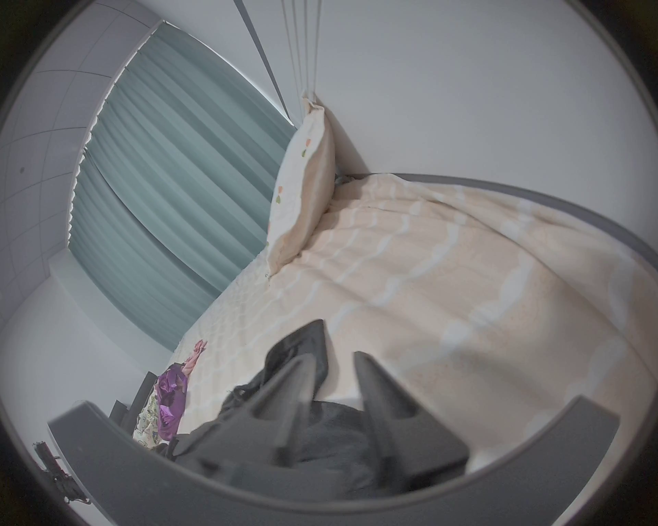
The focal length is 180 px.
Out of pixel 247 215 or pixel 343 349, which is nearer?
pixel 343 349

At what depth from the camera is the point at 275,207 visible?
430mm

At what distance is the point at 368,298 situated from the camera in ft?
0.561

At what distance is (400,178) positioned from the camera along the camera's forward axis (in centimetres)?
24.5

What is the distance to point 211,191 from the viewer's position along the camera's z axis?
1.200 meters

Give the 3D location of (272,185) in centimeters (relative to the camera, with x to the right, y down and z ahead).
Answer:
(-43.0, -59.8, 127.3)

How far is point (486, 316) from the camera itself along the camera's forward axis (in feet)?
0.273

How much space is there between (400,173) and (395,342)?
0.256 meters

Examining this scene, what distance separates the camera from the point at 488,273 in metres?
0.098

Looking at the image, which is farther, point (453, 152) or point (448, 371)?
point (453, 152)

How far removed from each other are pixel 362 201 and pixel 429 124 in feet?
0.788

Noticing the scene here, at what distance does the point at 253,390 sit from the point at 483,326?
0.700ft

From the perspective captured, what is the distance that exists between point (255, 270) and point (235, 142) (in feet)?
3.495

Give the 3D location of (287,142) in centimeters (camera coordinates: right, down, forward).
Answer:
(-30.7, -89.9, 115.1)

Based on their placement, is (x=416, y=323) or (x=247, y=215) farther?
(x=247, y=215)

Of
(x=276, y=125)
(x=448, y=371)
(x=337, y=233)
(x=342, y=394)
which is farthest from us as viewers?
(x=276, y=125)

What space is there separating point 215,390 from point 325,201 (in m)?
0.496

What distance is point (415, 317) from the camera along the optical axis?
0.122m

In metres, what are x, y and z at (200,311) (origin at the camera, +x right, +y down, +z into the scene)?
(-1.414, 0.534, 1.673)

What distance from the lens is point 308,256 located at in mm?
367

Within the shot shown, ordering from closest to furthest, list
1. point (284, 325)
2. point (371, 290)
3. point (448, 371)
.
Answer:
point (448, 371), point (371, 290), point (284, 325)

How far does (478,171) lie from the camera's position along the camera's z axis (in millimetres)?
112

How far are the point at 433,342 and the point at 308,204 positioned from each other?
1.161ft
